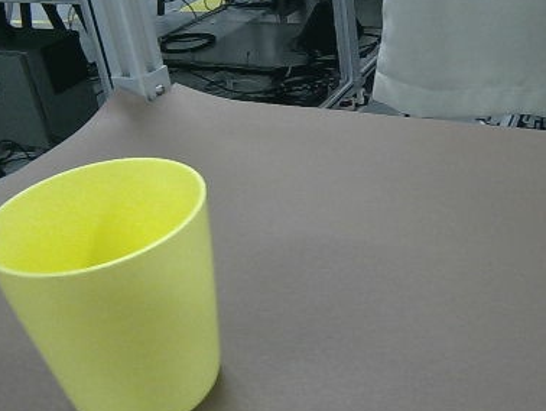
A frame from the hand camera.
Measured along its longest side, the yellow cup is about 11 cm.
